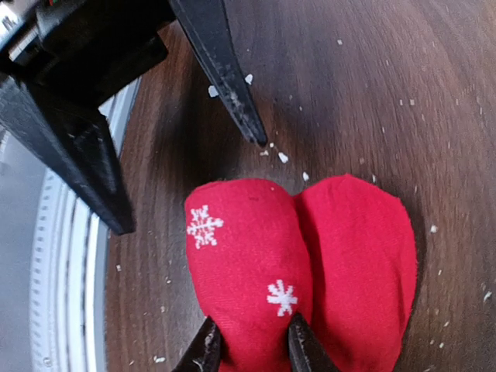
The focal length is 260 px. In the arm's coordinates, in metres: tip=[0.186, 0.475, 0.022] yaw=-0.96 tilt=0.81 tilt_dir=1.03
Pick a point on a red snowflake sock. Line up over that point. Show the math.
Red snowflake sock: pixel (249, 260)
Where the gripper would land: (255, 325)
Error right in the image: about 0.008 m, after correcting for the viewing angle (in raw pixels, the point is left of the landing spot)
Error up in the image: about 0.026 m
Image right, in the arm's axes = (cos(yaw), sin(yaw)) = (cos(-0.96), sin(-0.96)) = (0.574, -0.819)
Image up, in the arm's axes = (-sin(yaw), cos(yaw)) = (0.819, 0.574)
Move = error right * image right + error up * image up = 0.008 * (0.574, -0.819) + 0.026 * (0.819, 0.574) = (0.026, 0.008) m
New position = tip + move = (0.186, 0.475) + (0.026, 0.008) = (0.212, 0.483) m
Distance to move = sqrt(0.026^2 + 0.008^2) = 0.027 m
Already lined up (within 0.02 m)? 0.027 >= 0.02, so no
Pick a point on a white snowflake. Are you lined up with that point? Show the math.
White snowflake: pixel (202, 228)
Where the gripper would land: (255, 325)
Error right in the image: about -0.008 m
Error up in the image: about 0.037 m
Image right, in the arm's axes = (cos(yaw), sin(yaw)) = (cos(-0.96), sin(-0.96)) = (0.574, -0.819)
Image up, in the arm's axes = (-sin(yaw), cos(yaw)) = (0.819, 0.574)
Move = error right * image right + error up * image up = -0.008 * (0.574, -0.819) + 0.037 * (0.819, 0.574) = (0.026, 0.028) m
New position = tip + move = (0.186, 0.475) + (0.026, 0.028) = (0.212, 0.503) m
Distance to move = sqrt(0.026^2 + 0.028^2) = 0.038 m
Lined up (within 0.02 m)? 0.038 >= 0.02, so no
